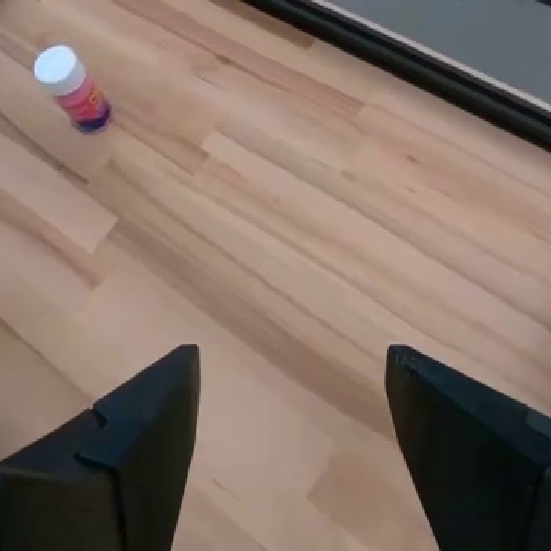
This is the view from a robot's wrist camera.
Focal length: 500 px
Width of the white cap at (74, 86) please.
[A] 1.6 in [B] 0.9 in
A
